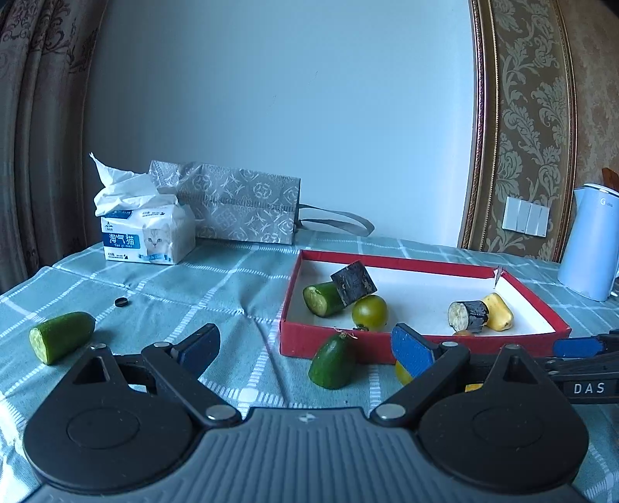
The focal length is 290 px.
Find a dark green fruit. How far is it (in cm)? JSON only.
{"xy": [332, 367], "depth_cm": 19.3}
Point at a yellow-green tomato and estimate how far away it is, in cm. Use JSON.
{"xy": [370, 313], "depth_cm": 25.7}
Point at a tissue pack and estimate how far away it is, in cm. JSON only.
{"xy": [153, 235], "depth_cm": 36.3}
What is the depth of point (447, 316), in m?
0.309
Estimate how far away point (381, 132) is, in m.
0.702
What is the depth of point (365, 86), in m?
0.668
